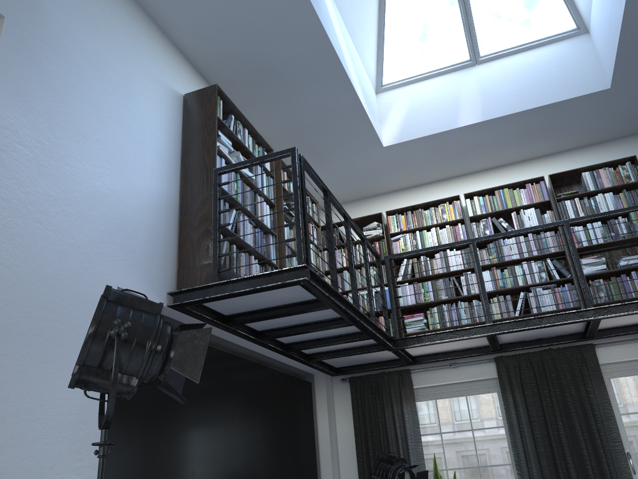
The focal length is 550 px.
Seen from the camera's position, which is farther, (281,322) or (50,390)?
(281,322)

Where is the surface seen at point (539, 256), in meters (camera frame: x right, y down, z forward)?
(2.24, 0.39, 5.63)

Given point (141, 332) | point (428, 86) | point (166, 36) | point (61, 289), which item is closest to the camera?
point (141, 332)

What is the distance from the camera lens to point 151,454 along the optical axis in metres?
3.20

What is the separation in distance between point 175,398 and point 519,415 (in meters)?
4.18

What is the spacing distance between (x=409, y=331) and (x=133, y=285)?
3381 mm

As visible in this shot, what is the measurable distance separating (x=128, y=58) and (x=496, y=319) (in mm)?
4134

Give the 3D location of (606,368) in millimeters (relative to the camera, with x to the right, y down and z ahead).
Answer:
(2804, 1471, 5384)

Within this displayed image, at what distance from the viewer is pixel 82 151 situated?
303cm

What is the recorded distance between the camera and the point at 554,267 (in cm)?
560

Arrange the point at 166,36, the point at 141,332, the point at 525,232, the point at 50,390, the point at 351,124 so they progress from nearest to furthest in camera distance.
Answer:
the point at 141,332, the point at 50,390, the point at 166,36, the point at 525,232, the point at 351,124

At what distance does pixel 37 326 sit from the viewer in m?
2.49

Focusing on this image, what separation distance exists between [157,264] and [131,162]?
66 centimetres

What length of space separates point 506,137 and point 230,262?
11.5ft

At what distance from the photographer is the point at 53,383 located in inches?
98.4

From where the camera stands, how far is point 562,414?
17.0 ft

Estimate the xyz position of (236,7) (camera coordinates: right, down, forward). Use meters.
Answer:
(-0.60, -1.53, 4.04)

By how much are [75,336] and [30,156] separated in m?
0.89

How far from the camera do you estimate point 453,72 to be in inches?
233

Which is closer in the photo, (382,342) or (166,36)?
(166,36)

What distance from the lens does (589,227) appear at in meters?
5.57

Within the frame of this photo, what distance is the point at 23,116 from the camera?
2.68 meters
